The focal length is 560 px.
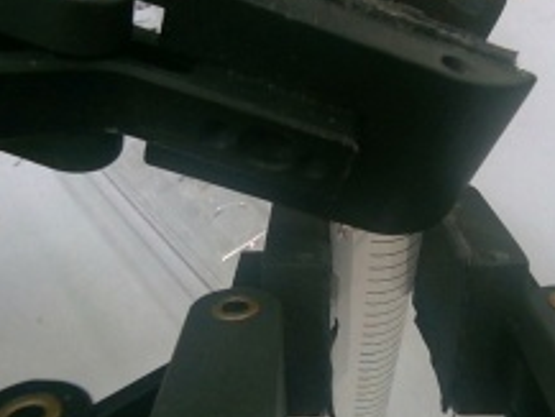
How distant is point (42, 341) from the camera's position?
0.730 feet

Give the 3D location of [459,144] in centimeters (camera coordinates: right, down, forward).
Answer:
(2.7, -0.9, 8.0)

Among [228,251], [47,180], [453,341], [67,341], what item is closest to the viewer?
[453,341]

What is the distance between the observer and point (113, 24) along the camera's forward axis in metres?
0.072

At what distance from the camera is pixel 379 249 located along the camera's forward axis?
8.6 cm

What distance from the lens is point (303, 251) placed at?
80 millimetres

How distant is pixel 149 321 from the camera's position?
22.3 centimetres

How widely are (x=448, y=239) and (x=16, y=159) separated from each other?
274mm

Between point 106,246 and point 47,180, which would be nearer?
point 106,246

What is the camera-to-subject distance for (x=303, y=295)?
0.078 meters

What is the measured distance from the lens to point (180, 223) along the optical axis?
0.257m

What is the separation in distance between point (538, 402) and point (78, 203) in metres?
0.244

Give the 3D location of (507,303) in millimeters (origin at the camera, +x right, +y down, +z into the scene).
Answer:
(32, 13, 75)

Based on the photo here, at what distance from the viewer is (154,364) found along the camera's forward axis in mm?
209

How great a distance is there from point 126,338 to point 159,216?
0.209 ft

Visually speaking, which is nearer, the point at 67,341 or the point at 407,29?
the point at 407,29
